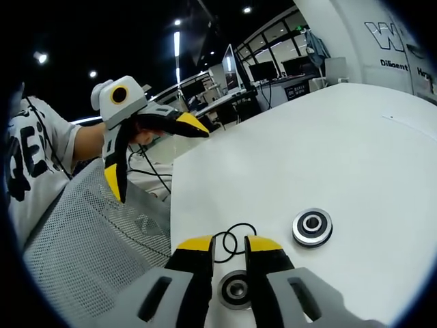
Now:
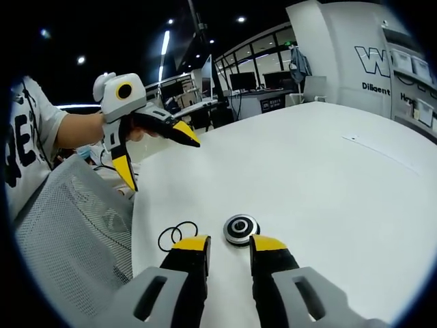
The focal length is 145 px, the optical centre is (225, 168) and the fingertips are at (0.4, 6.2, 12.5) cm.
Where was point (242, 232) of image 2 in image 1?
[315, 231]
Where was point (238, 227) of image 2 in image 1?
[310, 224]
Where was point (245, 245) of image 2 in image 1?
[318, 246]
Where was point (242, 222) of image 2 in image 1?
[315, 218]
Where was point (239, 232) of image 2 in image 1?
[312, 231]
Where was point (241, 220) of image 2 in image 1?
[313, 215]
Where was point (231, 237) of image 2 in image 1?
[302, 237]
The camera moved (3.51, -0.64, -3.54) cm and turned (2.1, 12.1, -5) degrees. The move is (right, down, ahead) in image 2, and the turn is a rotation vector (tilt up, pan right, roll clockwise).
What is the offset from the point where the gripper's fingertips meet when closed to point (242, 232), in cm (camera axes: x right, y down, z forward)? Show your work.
Match in image 1: (315, 231)
Lens distortion: too large to triangulate
Depth ≈ 15.3 cm
Right of the camera ≈ 1.9 cm
Down from the camera ≈ 7.3 cm
Offset = (right, down, depth) - fingertips = (1.9, 7.3, 15.3) - (0.4, 6.2, 12.5) = (1.5, 1.1, 2.8) cm
Is that point where the fingertips would close? no
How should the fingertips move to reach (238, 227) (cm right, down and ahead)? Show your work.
Match in image 1: (310, 224)
Lens distortion: too large to triangulate
Depth ≈ 16.2 cm
Right of the camera ≈ 1.5 cm
Down from the camera ≈ 7.0 cm
Offset = (right, down, depth) - fingertips = (1.5, 7.0, 16.2) - (0.4, 6.2, 12.5) = (1.1, 0.8, 3.7) cm
Is that point where the fingertips would close? no
